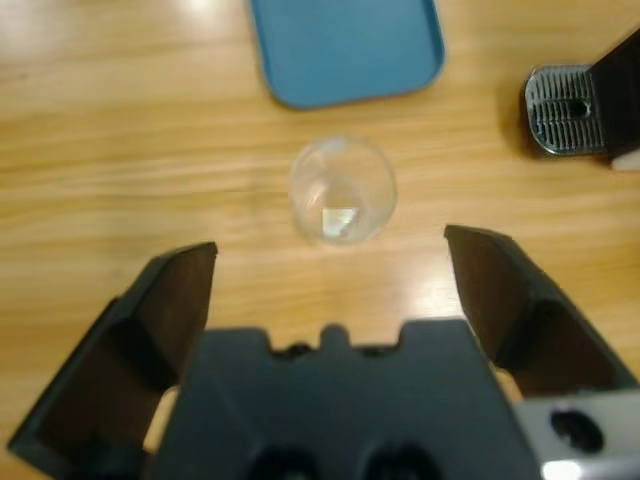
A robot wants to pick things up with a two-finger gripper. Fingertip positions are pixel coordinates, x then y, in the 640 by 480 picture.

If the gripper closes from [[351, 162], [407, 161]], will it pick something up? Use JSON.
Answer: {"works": false, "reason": "finger_hits_object"}

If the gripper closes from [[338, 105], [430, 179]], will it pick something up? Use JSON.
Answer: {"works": false, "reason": "misses"}

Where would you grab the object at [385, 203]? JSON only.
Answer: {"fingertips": [[351, 202], [408, 205]]}

